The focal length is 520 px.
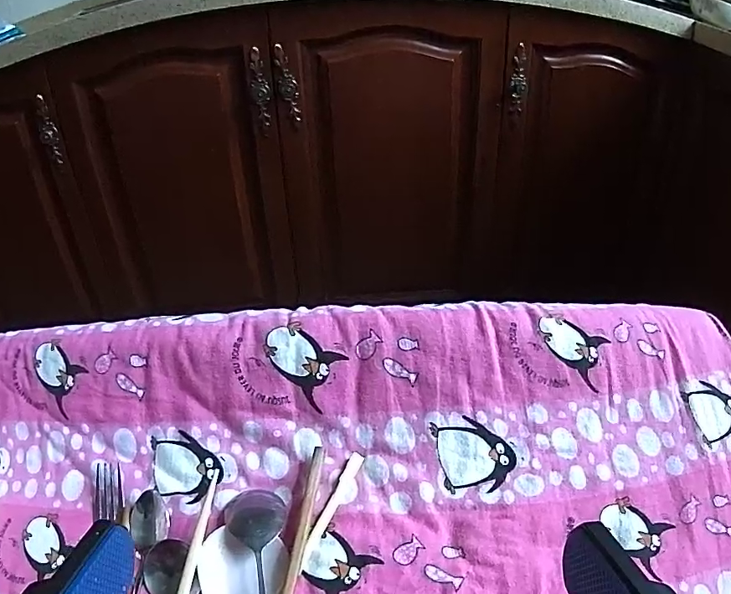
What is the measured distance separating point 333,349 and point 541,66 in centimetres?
76.0

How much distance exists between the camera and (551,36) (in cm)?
80.7

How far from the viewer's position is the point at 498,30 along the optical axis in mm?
799

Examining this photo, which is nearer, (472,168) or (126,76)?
(126,76)

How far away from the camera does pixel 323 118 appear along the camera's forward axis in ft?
2.881

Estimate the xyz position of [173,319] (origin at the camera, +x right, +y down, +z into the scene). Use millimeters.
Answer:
(-142, 14, 366)

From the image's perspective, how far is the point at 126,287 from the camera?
3.412 ft

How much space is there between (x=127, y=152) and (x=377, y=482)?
808mm

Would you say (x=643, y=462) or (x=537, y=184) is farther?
(x=537, y=184)

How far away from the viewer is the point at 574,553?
0.097 metres

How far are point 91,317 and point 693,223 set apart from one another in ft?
4.309

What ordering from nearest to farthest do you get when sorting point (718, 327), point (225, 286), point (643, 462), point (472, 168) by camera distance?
1. point (643, 462)
2. point (718, 327)
3. point (472, 168)
4. point (225, 286)

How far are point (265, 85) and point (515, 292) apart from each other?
69.6cm

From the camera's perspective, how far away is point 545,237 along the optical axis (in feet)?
3.493

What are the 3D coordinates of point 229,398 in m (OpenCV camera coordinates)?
(-0.093, 0.068, 0.339)

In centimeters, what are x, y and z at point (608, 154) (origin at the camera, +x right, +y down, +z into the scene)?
(49.5, -30.8, 95.5)

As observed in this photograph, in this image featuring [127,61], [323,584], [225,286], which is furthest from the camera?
[225,286]

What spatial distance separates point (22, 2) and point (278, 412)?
149.0 cm

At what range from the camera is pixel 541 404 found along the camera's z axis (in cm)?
33.4

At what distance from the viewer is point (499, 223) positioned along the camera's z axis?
104.0cm

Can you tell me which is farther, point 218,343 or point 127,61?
point 127,61

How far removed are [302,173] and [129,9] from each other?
441 mm

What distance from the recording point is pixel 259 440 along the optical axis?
1.088 ft
